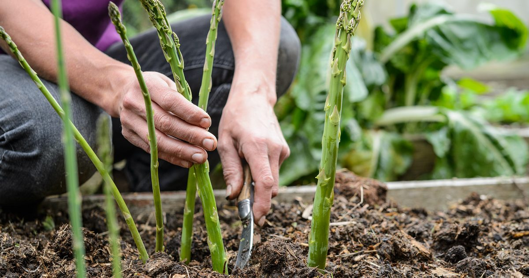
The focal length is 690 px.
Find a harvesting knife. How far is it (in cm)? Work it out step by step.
Position in the image: (245, 219)
Edge pixels: (241, 269), (247, 165)
Apparent span = √((247 − 241)² + (269 − 165)²) = 104 px
True span ≈ 13.0 cm
Depth = focal length × true span / apparent span = 690 × 13.0 / 104 = 86.2 cm
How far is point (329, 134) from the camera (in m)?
0.766
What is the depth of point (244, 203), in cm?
86.9
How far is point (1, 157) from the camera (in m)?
0.983
